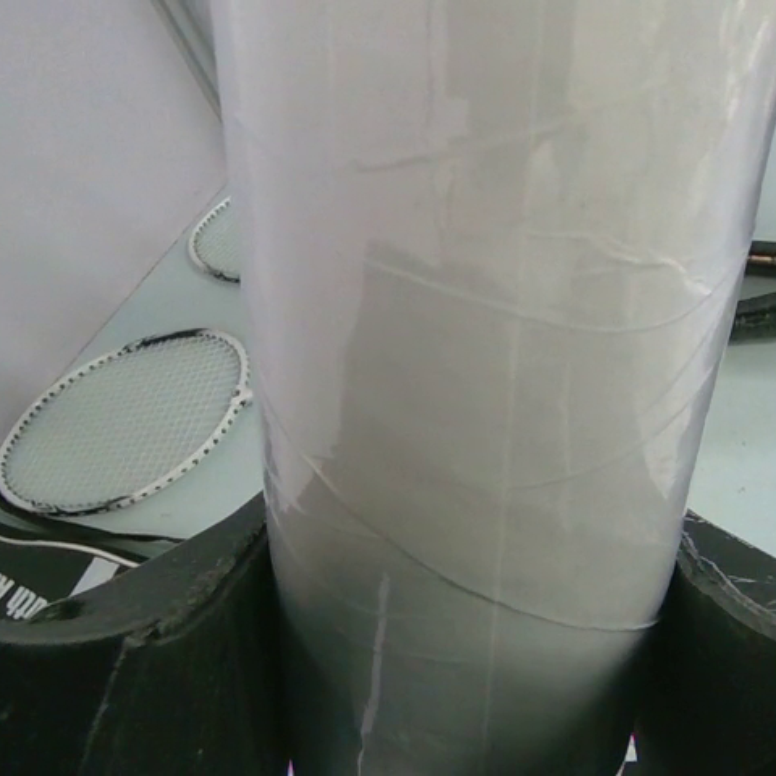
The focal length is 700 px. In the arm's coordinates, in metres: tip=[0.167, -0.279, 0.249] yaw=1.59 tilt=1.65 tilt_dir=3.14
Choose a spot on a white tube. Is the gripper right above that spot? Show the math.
White tube: at (498, 152)
Where the gripper would land: (626, 775)
Gap right in the image ≈ 0.030 m (as if seen from straight overhead; perspective puts the point's pixel left of the landing spot)
Gap up in the image ≈ -0.039 m (as if seen from straight overhead; perspective puts the point's pixel above the landing spot)
Image right, in the arm's axes = (cos(yaw), sin(yaw)) = (cos(1.59), sin(1.59)) = (-0.019, 1.000)
Image up, in the arm's axes = (-sin(yaw), cos(yaw)) = (-1.000, -0.019)
Move = gap right × image right + gap up × image up = 0.030 × (-0.019, 1.000) + (-0.039) × (-1.000, -0.019) = (0.038, 0.031) m
Target = tip + move = (0.167, -0.279) + (0.038, 0.031) = (0.205, -0.248) m
Length of the move = √(0.038² + 0.031²) = 0.049 m
Lined up (within 0.02 m)? 0.049 ≥ 0.02, so no
